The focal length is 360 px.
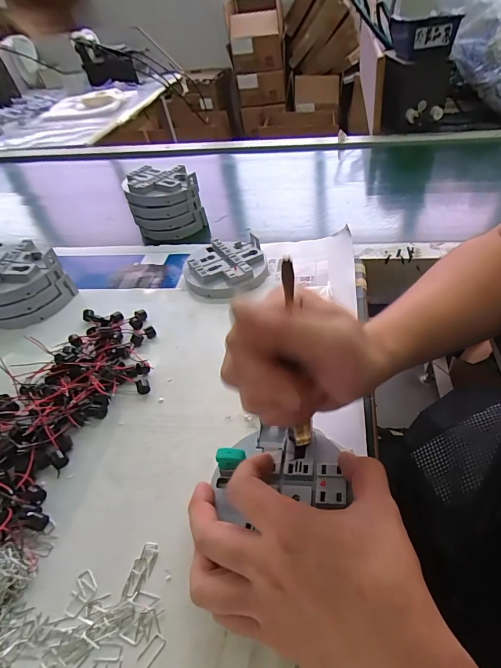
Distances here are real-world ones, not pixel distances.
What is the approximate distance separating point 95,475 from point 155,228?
0.387 meters

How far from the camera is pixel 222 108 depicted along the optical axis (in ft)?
7.921

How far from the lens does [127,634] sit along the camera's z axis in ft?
0.694

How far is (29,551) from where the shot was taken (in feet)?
0.851

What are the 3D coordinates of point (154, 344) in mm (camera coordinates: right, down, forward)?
(-97, 17, 405)

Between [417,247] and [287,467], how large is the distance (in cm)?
35.8

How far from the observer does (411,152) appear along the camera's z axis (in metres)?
0.789

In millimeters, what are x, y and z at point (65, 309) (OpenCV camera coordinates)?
(-219, -22, 486)

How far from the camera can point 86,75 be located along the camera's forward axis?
135.8 cm

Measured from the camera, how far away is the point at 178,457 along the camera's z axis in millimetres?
298

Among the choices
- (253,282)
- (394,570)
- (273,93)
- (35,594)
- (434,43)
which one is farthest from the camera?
(273,93)

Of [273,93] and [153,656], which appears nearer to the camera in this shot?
[153,656]

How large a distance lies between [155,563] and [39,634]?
73mm

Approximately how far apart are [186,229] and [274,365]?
1.482 feet

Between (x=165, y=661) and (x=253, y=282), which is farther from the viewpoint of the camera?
(x=253, y=282)

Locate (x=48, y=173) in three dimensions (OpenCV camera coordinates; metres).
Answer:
(-0.722, -0.568, 1.551)

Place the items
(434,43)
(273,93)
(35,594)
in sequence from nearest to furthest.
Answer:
(35,594)
(434,43)
(273,93)

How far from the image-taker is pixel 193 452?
0.299 m

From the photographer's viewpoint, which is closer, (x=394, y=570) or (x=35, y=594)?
(x=394, y=570)

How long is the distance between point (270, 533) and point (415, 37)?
0.925 m

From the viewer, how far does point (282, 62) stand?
2.265 m

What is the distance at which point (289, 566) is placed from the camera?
171 millimetres

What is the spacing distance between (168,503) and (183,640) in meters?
0.087
